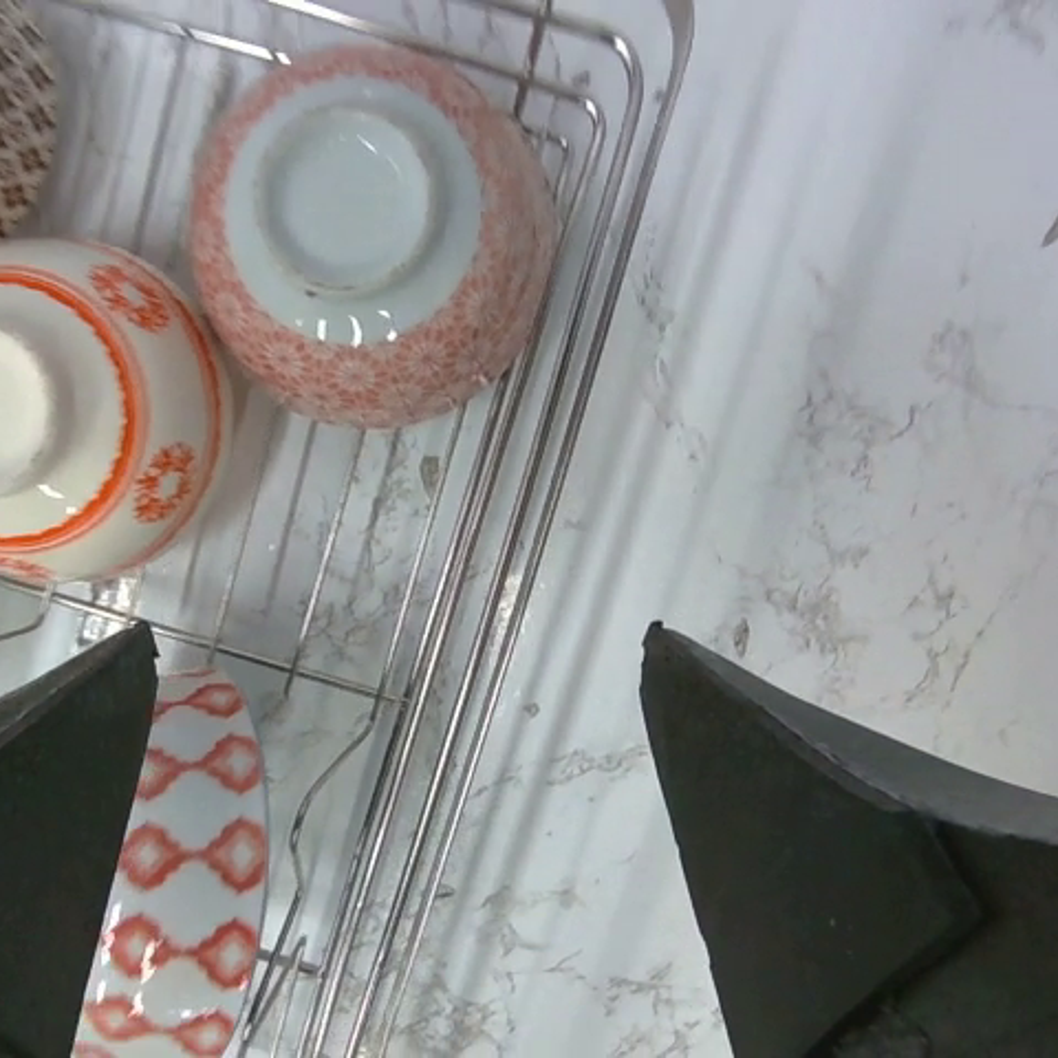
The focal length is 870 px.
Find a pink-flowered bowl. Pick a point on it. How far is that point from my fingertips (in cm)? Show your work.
Where the fingertips would meet: at (395, 651), depth ≈ 14.9 cm
Pink-flowered bowl: at (373, 232), depth ≈ 22.2 cm
Ahead = object depth − fingertip depth = 22.2 − 14.9 = 7.3 cm
Right of the fingertips ≈ -0.7 cm
Down from the fingertips ≈ -9.8 cm
Distance = √(ahead² + right² + down²) = √(7.3² + (-0.7)² + (-9.8)²) = 12.2 cm
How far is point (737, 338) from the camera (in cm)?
30.1
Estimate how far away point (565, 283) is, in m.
0.301
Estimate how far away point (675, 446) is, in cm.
30.7
